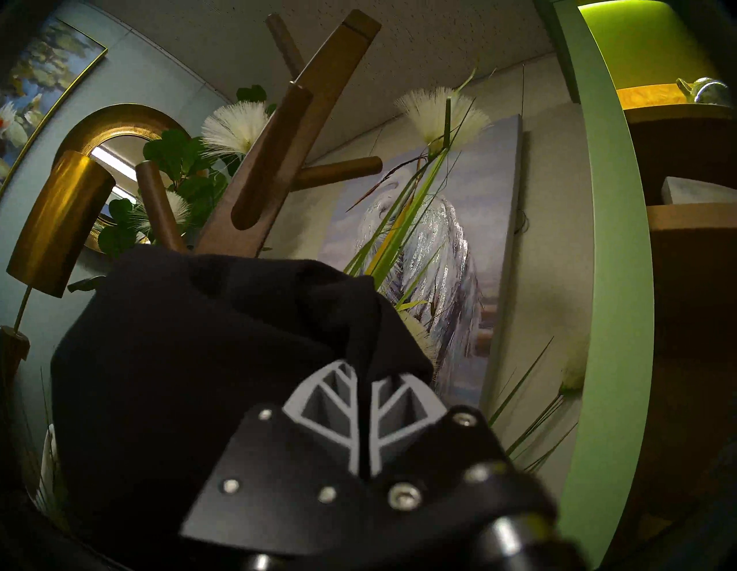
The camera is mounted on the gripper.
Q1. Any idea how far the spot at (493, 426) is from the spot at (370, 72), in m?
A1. The distance is about 1.356 metres.

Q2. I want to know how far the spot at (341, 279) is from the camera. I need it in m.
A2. It's 0.138 metres away.

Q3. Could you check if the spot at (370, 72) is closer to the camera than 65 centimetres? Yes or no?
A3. No.

